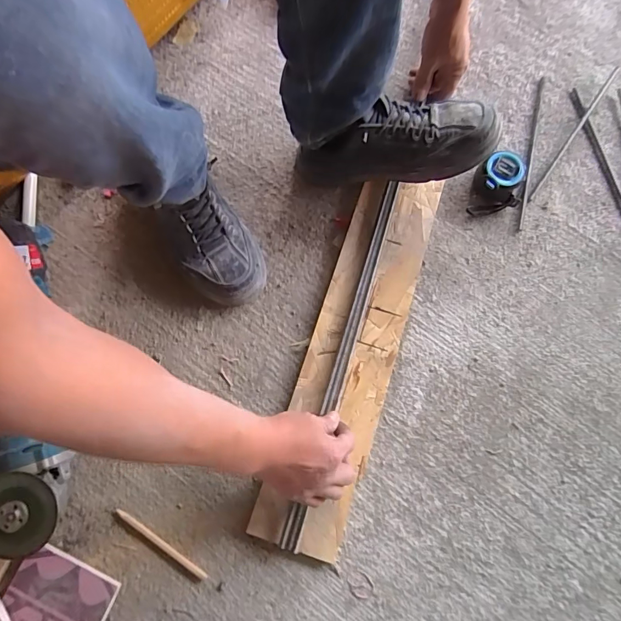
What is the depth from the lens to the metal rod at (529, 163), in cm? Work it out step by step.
Opposite edges: (541, 77), (519, 231)
True size across the view: about 23.1 cm
Apparent size = sqrt((541 - 519)^2 + (231 - 77)^2) = 156 px
Focal length: about 410 px
Depth = focal length * true size / apparent size = 410 * 23.1 / 156 = 60.7 cm
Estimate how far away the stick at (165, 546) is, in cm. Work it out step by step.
Opposite edges: (114, 509), (206, 579)
True size across the view: about 13.6 cm
Apparent size = sqrt((206 - 114)^2 + (579 - 509)^2) = 116 px
Depth = focal length * true size / apparent size = 410 * 13.6 / 116 = 48.1 cm
